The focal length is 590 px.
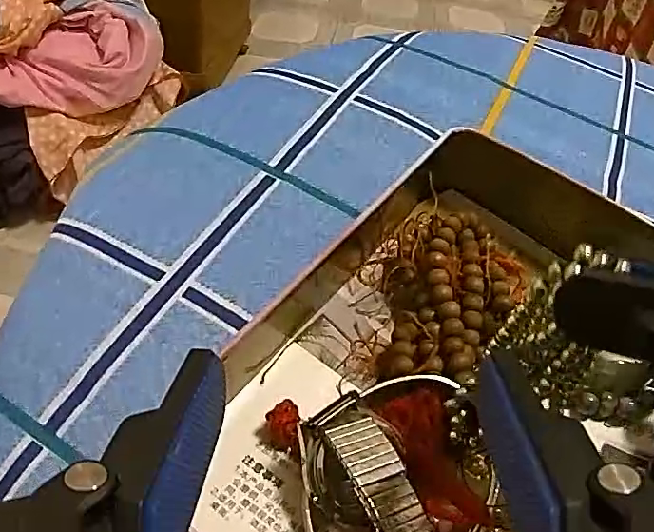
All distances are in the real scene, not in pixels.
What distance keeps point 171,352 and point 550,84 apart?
298mm

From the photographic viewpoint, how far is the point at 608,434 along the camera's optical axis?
7.86 inches

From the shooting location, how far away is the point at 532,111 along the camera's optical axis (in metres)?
0.334

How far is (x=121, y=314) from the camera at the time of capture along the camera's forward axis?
0.207 m

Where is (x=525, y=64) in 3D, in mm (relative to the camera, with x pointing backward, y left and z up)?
(-368, -136, 137)

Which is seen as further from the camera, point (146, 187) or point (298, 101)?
point (298, 101)

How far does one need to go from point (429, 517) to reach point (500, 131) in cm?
22.8

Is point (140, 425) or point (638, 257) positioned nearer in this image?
point (140, 425)

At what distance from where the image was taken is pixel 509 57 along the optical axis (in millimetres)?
371

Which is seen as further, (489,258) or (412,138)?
(412,138)

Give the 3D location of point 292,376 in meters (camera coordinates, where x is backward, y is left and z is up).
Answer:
(-0.201, 0.012, -0.038)

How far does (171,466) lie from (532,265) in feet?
0.673

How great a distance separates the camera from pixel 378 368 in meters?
0.203

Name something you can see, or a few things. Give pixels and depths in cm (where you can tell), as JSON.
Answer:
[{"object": "brown wooden beads", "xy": [450, 290], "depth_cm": 20.6}, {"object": "bead strand", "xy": [543, 327]}, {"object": "blue checked bench", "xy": [192, 206], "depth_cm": 24.7}, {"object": "metal watch", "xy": [379, 496], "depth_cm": 14.4}]

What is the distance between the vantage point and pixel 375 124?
30.1cm

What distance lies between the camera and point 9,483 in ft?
0.522

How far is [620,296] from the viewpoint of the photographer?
11.8 centimetres

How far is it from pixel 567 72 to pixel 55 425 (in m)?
0.376
